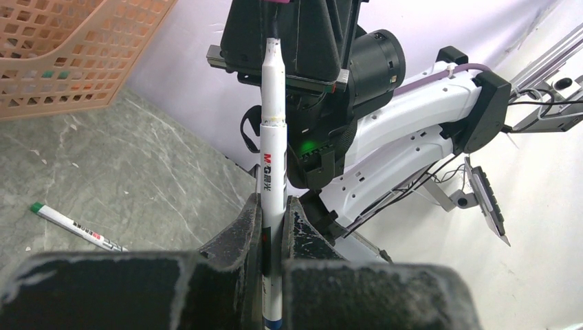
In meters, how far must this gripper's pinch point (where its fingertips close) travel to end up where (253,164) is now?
0.60

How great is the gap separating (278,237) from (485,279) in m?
1.69

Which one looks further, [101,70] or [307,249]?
[101,70]

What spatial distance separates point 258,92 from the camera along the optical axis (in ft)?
2.15

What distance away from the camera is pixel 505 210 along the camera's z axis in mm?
1179

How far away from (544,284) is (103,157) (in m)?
2.00

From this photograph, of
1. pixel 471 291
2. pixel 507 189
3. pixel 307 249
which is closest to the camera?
pixel 307 249

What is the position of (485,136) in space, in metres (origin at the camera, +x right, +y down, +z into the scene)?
(0.257, -0.040, 0.388)

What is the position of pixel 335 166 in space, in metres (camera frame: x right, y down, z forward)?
(0.047, 0.000, 0.311)

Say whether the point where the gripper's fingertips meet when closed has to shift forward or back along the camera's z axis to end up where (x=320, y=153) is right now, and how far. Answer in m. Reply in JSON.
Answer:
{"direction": "forward", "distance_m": 0.127}

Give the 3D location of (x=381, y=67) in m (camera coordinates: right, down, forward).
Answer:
(0.078, -0.085, 0.253)

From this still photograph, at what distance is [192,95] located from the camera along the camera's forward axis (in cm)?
65.1

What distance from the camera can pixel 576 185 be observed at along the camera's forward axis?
114.9cm

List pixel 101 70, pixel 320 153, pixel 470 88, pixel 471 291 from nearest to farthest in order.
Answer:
pixel 320 153 < pixel 470 88 < pixel 101 70 < pixel 471 291

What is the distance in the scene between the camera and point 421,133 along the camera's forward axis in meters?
0.40

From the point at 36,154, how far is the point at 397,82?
15.88 inches

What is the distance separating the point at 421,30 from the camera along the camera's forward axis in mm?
653

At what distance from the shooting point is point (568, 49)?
62.8cm

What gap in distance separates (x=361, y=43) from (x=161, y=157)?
15.20 inches

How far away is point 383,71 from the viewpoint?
254 millimetres

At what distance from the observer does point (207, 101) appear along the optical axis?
2.163 feet

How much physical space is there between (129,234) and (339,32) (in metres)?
0.34

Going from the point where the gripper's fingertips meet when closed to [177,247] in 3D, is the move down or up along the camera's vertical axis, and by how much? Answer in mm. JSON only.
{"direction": "down", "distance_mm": 89}

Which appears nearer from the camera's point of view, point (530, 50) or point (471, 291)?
point (530, 50)

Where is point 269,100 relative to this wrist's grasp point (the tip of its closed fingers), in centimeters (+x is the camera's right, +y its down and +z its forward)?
(-0.1, -4.0, -4.6)

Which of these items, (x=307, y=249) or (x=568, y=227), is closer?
(x=307, y=249)

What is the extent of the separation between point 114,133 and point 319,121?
35.0 centimetres
